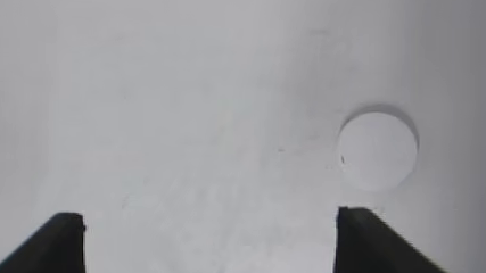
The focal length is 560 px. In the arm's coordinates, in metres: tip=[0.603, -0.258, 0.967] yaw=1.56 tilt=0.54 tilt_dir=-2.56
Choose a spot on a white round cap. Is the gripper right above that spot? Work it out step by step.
White round cap: pixel (378, 145)
Going straight down, the gripper lands at: (311, 189)
Gap right in the picture: about 0.033 m
Gap up in the picture: about 0.023 m
Picture right, in the arm's axes = (cos(yaw), sin(yaw)) = (cos(1.56), sin(1.56)) = (0.011, 1.000)
Picture up, in the arm's axes = (-sin(yaw), cos(yaw)) = (-1.000, 0.011)
Move = gap right * picture right + gap up * picture up = 0.033 * (0.011, 1.000) + 0.023 * (-1.000, 0.011) = (-0.023, 0.033) m
New position = tip + move = (0.603, -0.258) + (-0.023, 0.033) = (0.580, -0.225) m
Distance to move = sqrt((-0.023)^2 + 0.033^2) = 0.040 m
Lined up (within 0.02 m)? 0.040 >= 0.02, so no
